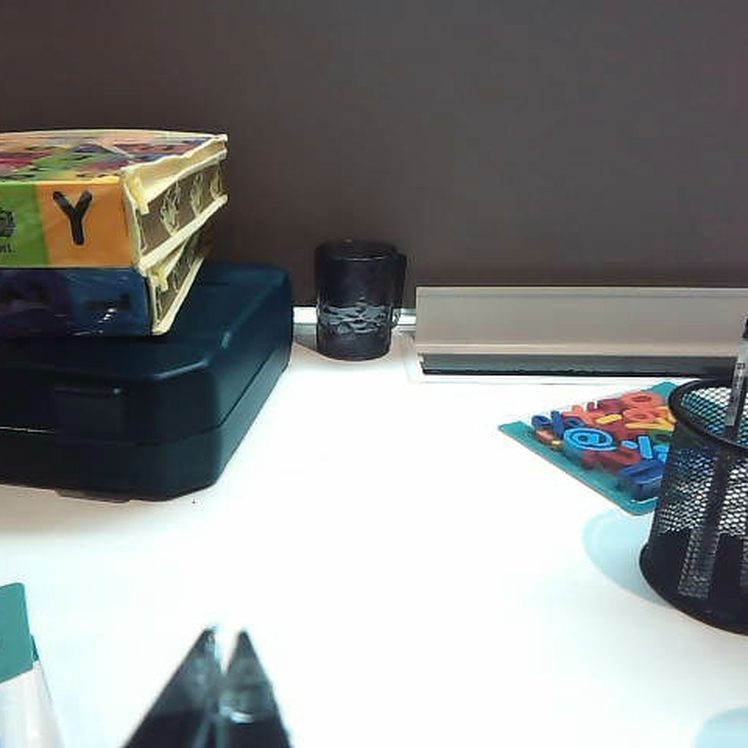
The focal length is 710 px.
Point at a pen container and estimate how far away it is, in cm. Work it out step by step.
Pixel: (709, 553)
Opposite edges: (709, 381), (709, 624)
Span in pixels = 624 - 381 = 243 px
True span ~ 12.1 cm
Depth = focal length * true span / span in pixels = 710 * 12.1 / 243 = 35.4 cm
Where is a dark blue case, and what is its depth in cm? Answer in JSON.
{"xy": [117, 416], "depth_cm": 42.7}
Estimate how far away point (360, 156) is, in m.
0.675
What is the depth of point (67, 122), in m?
0.681
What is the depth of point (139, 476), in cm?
44.2
